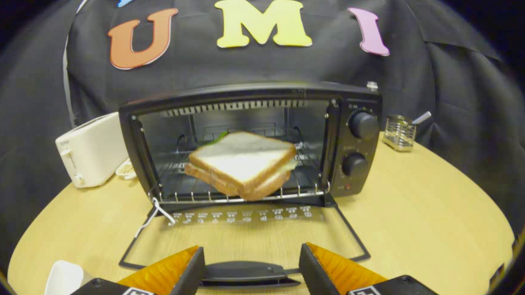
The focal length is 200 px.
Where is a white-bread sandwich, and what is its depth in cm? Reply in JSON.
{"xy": [241, 163], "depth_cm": 22.7}
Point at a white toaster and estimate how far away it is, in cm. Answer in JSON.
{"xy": [91, 152], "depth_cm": 32.9}
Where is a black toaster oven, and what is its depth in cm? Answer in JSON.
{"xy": [355, 145], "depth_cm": 22.8}
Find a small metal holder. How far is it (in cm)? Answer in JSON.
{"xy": [399, 131], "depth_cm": 43.2}
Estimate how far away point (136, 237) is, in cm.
23.8
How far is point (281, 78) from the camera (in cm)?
59.3
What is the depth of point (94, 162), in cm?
34.3
